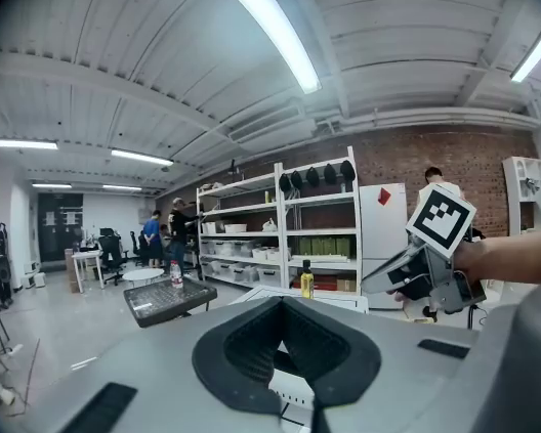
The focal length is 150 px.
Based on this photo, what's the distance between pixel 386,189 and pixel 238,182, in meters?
2.119 meters
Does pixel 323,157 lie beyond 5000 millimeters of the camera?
no
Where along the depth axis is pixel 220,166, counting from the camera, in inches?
140.9 inches
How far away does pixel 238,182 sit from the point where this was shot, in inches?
99.2 inches
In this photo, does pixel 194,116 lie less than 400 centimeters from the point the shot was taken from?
yes
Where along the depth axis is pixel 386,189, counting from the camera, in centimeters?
142.1 centimeters
